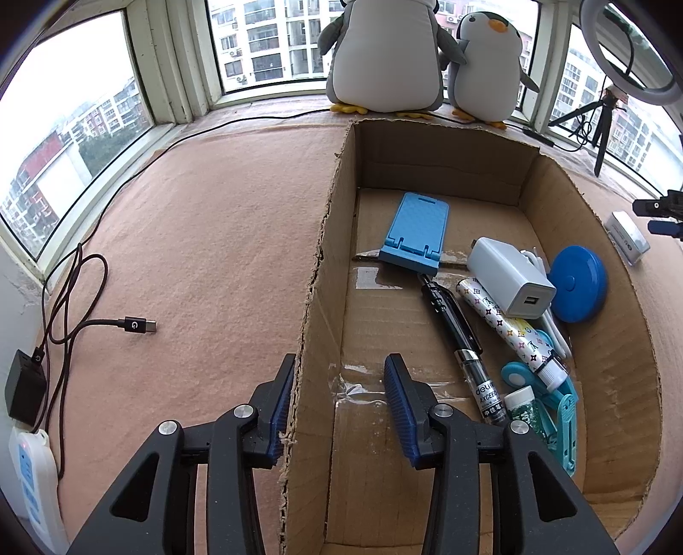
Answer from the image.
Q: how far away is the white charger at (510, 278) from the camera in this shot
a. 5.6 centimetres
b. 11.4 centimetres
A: b
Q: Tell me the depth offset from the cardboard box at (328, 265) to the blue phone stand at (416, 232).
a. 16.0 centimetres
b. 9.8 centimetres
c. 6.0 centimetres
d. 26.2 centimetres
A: c
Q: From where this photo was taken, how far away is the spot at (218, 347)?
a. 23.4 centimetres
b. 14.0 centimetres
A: b
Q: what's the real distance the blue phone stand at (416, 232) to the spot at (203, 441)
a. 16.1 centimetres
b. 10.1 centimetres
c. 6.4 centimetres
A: a
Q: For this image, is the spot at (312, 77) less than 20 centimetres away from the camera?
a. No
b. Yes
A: a
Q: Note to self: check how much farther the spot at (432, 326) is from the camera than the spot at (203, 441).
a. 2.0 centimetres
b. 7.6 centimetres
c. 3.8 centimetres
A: b
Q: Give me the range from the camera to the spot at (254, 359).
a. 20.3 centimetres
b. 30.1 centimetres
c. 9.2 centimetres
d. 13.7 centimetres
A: d
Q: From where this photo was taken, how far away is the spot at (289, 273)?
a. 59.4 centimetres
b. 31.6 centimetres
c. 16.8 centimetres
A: c
